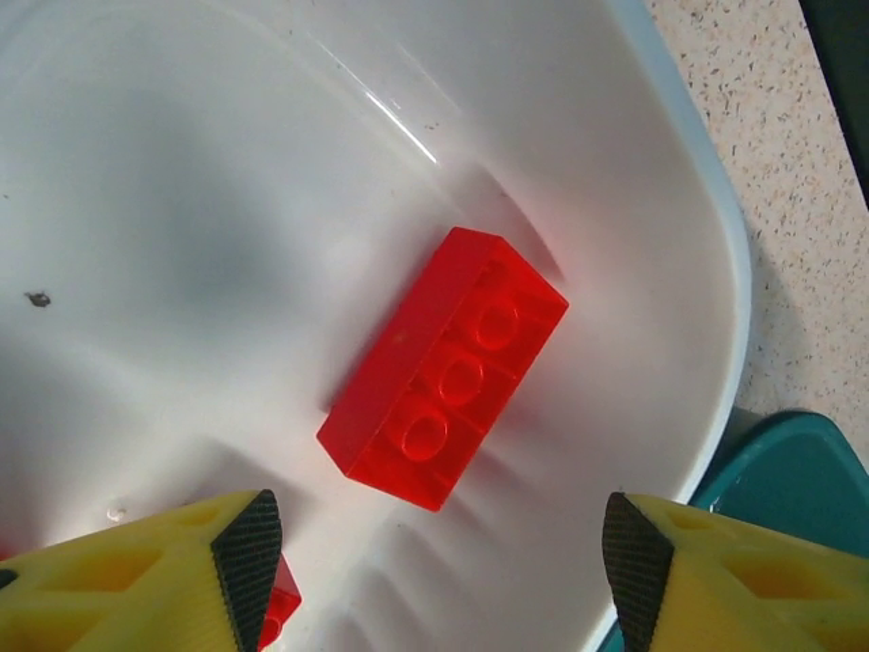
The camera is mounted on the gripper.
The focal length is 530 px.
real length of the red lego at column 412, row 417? about 2.5 inches
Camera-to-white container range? about 4.3 inches
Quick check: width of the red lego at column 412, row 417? about 1.4 inches
